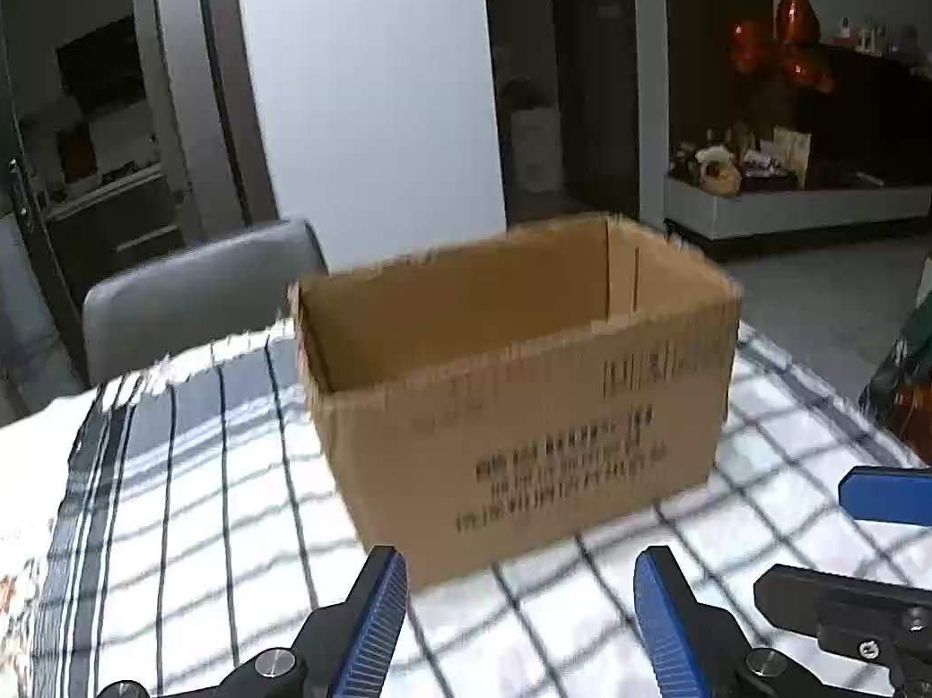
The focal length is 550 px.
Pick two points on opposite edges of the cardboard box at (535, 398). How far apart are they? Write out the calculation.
Actual size ≈ 20.3 cm
Opposite edges: (497, 238), (568, 534)
Size in pixels = √((568 − 497)² + (534 − 238)²) = 304 px
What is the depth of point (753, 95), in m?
2.181
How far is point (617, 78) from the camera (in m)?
2.504
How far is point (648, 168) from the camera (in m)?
2.542
